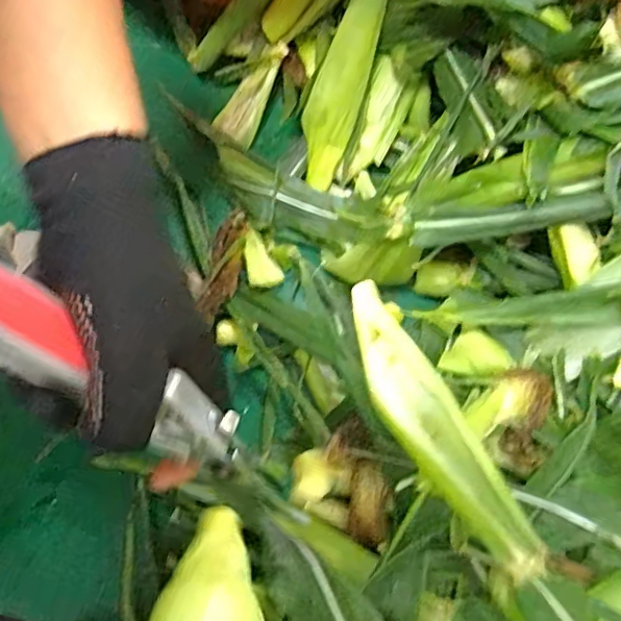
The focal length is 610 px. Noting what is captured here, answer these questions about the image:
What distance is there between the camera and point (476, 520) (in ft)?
1.142

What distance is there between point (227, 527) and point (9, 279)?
0.145 meters

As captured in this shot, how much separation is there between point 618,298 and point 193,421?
26.6cm

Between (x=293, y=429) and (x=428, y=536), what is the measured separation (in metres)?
0.131

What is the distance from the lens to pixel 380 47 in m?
0.488

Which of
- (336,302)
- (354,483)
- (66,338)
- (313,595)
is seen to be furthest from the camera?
(336,302)

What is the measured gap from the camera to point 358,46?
467mm

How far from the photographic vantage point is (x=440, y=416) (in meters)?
0.400

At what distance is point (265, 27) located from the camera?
51.1cm

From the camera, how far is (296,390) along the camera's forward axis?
449mm

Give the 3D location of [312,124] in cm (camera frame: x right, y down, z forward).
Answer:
(0.1, -14.8, 48.8)

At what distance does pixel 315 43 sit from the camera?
50.8cm

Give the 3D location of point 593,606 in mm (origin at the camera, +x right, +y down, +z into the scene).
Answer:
(160, 167, 347)

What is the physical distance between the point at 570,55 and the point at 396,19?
138 millimetres

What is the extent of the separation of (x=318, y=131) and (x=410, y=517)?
294mm

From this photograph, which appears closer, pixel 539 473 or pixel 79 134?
pixel 79 134

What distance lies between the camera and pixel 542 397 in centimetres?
38.1

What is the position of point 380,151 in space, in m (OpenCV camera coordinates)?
(0.057, -0.130, 0.502)

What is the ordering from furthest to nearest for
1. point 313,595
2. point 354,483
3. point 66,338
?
1. point 354,483
2. point 313,595
3. point 66,338

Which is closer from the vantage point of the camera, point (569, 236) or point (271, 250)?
point (569, 236)

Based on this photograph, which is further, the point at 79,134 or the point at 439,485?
the point at 439,485

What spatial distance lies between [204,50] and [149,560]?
0.406m

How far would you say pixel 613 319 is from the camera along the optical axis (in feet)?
1.265
